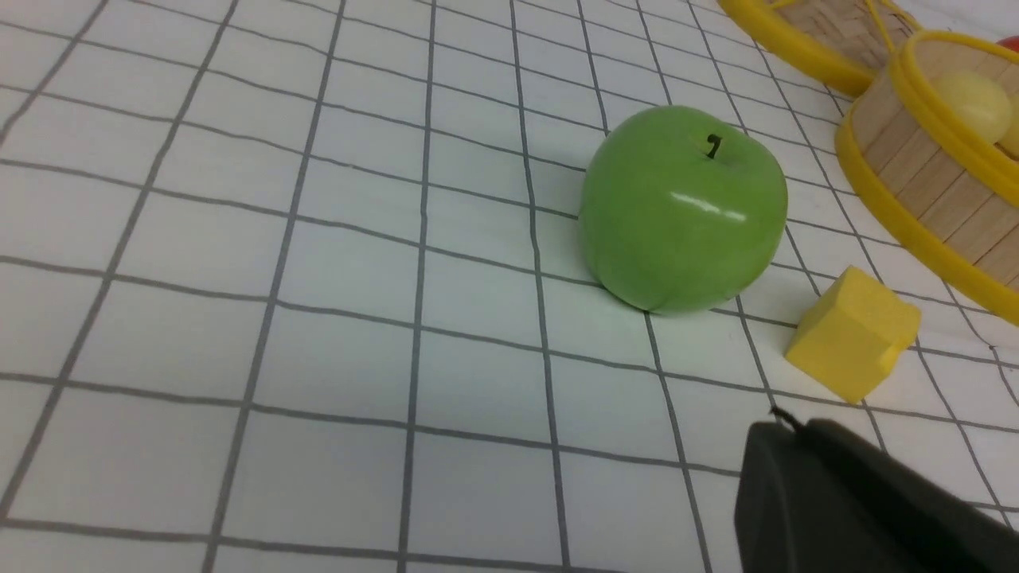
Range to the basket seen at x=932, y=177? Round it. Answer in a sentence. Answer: Seen from the camera, the basket seen at x=932, y=177 lies at a depth of 39 cm.
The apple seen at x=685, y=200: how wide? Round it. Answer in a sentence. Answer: To grasp the apple seen at x=685, y=200, the gripper must open about 7 cm.
